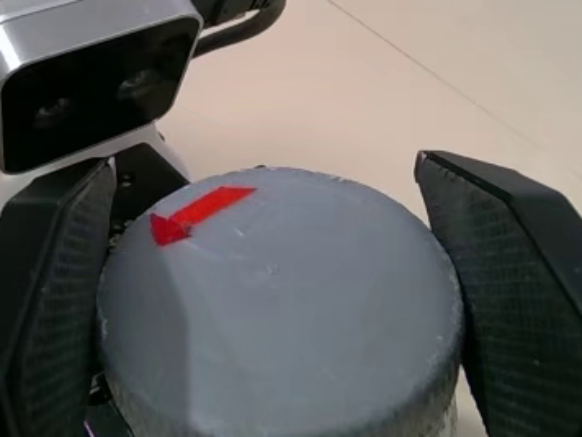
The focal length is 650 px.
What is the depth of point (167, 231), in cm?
9.0
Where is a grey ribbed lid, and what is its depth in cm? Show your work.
Location: (277, 301)
Endpoints: (102, 329), (460, 329)
Size in pixels = 460 − 102 = 358 px
Actual size ≈ 4.3 cm
Depth = focal length × actual size ÷ size in pixels = 650 × 4.3 ÷ 358 = 7.8 cm
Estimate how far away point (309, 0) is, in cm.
61.1
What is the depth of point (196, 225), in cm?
8.9
